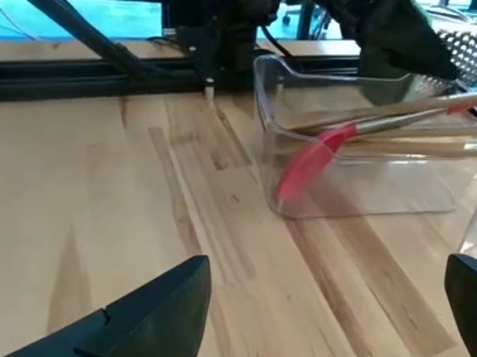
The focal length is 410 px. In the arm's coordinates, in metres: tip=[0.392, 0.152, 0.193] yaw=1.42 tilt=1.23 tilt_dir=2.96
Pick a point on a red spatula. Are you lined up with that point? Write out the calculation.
Red spatula: at (306, 164)
Spot straight below the gripper: below the picture
Gap right in the picture: about 0.011 m
Gap up in the picture: about 0.251 m
Picture right, in the arm's axes = (cos(yaw), sin(yaw)) = (cos(1.42), sin(1.42)) = (0.150, 0.989)
Picture up, in the arm's axes = (-sin(yaw), cos(yaw)) = (-0.989, 0.150)
Move = gap right * picture right + gap up * picture up = 0.011 * (0.150, 0.989) + 0.251 * (-0.989, 0.150) = (-0.247, 0.049) m
Goal = tip + move = (0.392, 0.152) + (-0.247, 0.049) = (0.145, 0.201) m
Length of the move = sqrt((-0.247)^2 + 0.049^2) = 0.252 m
Lined up (within 0.02 m)? 0.252 >= 0.02, so no
